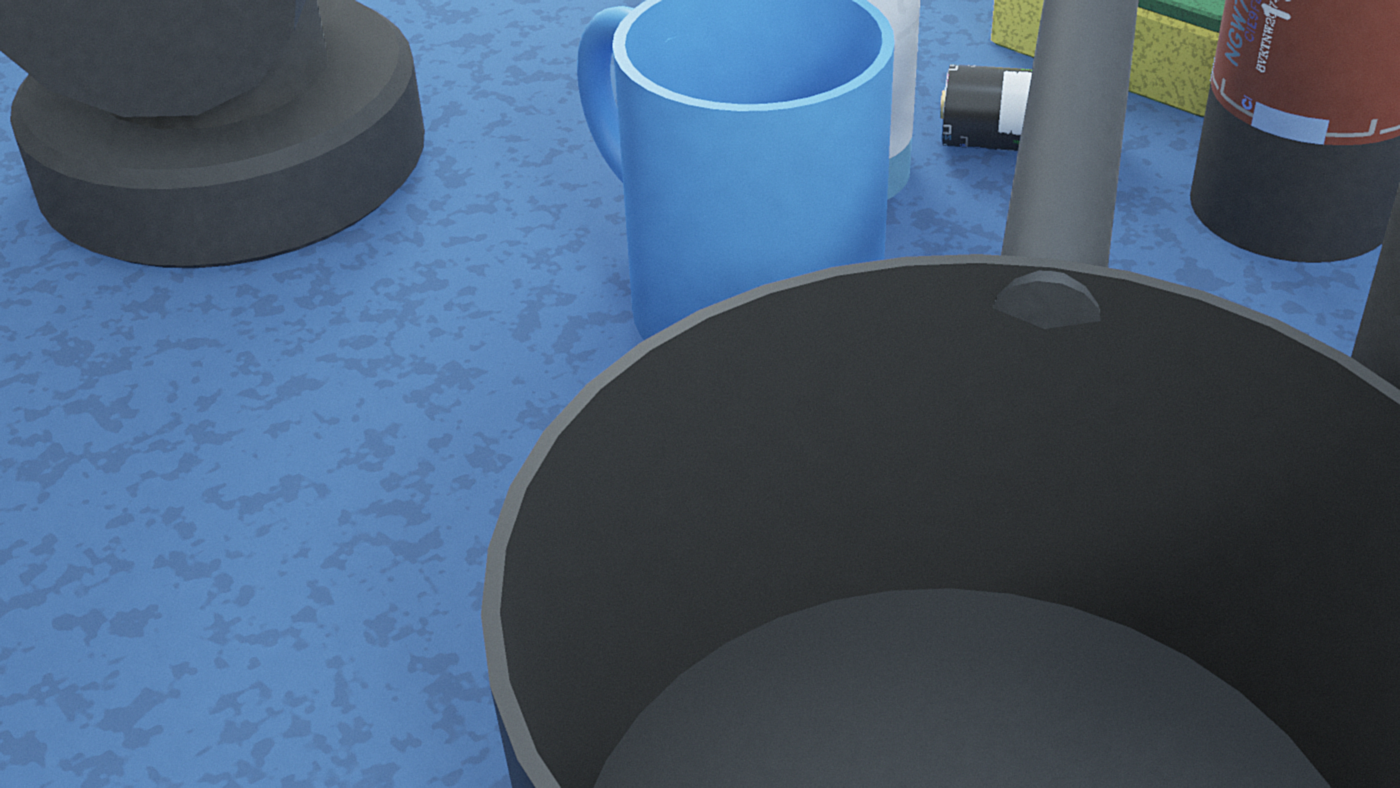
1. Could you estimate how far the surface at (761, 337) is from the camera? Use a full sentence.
From the viewpoint of this photo, the surface at (761, 337) is 332 mm away.
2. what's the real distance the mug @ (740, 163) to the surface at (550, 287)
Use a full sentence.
The actual distance between the mug @ (740, 163) and the surface at (550, 287) is close to 101 mm.
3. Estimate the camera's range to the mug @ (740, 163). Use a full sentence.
The mug @ (740, 163) has a depth from the camera of 409 mm.
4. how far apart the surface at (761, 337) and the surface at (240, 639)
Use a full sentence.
In the real scene, the surface at (761, 337) and the surface at (240, 639) are separated by 149 mm, point to point.
